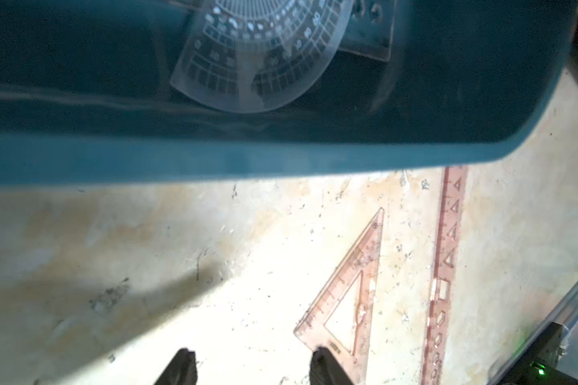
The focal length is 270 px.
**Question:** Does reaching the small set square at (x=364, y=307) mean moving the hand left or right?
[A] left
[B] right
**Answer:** B

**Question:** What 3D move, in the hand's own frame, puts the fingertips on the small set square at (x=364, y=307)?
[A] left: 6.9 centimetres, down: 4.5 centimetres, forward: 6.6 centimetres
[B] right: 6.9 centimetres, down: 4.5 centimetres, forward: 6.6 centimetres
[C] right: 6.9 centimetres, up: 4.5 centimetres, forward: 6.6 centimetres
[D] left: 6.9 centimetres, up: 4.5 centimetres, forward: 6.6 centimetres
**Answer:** B

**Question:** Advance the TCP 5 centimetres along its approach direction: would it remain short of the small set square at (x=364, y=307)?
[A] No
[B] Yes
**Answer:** B

